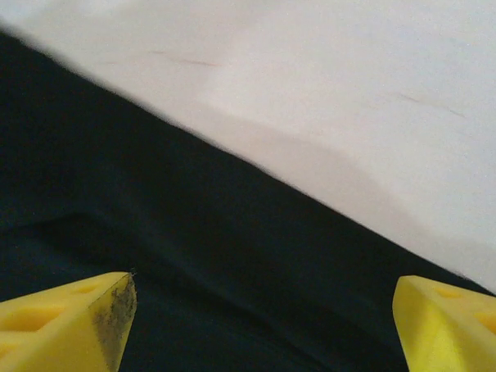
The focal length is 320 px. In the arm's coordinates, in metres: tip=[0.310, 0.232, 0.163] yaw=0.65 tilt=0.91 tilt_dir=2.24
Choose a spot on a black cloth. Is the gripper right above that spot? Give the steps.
Black cloth: pixel (257, 279)
Going straight down, the gripper lands at: (267, 311)
Offset right in the image ≈ -0.008 m
Offset up in the image ≈ 0.021 m
Image right, in the arm's axes = (cos(yaw), sin(yaw)) = (cos(0.65), sin(0.65)) = (0.796, 0.605)
Image up, in the arm's axes = (-sin(yaw), cos(yaw)) = (-0.605, 0.796)
Move = offset right × image right + offset up × image up = -0.008 × (0.796, 0.605) + 0.021 × (-0.605, 0.796) = (-0.019, 0.012) m
Target = tip + move = (0.310, 0.232) + (-0.019, 0.012) = (0.291, 0.244) m
Distance to move = √((-0.019)² + 0.012²) = 0.022 m
Lined up (within 0.02 m)? 0.022 ≥ 0.02, so no
